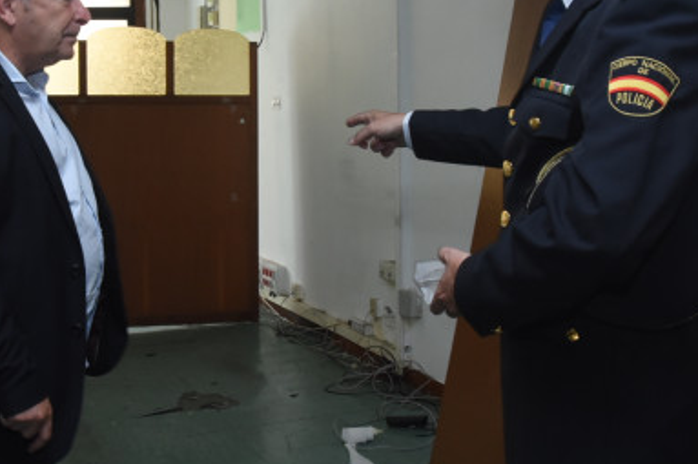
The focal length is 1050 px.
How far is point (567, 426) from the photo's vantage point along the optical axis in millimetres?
1481

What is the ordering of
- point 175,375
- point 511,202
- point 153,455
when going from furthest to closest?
1. point 175,375
2. point 153,455
3. point 511,202

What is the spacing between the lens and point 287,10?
6281mm

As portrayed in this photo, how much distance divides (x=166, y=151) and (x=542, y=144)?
4.67 meters

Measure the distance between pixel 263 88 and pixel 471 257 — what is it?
5.49 m

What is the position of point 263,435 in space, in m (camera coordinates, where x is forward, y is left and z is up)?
(4.08, 0.34, -0.78)

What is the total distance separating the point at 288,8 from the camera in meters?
6.25

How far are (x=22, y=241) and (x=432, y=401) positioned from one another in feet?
9.94

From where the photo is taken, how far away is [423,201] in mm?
4761

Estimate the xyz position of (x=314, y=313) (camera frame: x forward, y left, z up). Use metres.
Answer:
(6.07, 0.21, -0.47)

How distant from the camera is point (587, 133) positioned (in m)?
1.36

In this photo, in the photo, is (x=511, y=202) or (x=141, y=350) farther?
(x=141, y=350)

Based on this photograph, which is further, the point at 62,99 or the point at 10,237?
the point at 62,99

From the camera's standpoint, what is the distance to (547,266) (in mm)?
1346

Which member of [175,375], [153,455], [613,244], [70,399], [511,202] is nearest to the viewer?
[613,244]

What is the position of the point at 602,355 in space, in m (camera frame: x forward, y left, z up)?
(1.46, -0.33, -0.16)

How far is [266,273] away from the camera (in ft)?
22.6

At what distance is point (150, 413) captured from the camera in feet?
14.2

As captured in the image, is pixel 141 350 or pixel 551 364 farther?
pixel 141 350

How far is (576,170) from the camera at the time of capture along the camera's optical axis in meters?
1.33

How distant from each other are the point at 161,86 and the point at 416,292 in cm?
211

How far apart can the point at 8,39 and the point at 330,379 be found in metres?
3.26

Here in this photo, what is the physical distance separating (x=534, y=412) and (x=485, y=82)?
9.20ft
